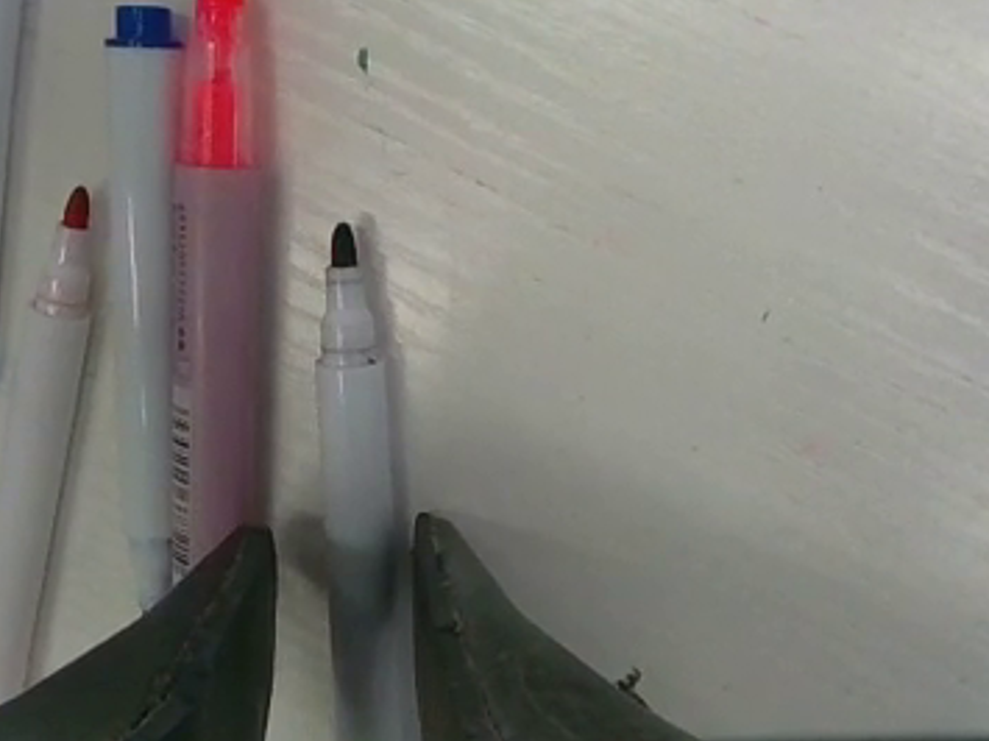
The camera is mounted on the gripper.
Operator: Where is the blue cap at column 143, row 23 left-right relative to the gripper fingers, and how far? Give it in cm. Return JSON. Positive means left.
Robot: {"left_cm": 2.4}
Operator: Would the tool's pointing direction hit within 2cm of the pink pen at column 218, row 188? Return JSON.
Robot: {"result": false}
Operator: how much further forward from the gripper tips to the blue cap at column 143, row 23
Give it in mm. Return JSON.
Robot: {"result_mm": 42}
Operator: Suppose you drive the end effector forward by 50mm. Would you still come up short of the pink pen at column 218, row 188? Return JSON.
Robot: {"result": false}
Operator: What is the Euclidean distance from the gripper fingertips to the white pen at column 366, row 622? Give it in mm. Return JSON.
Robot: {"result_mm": 11}
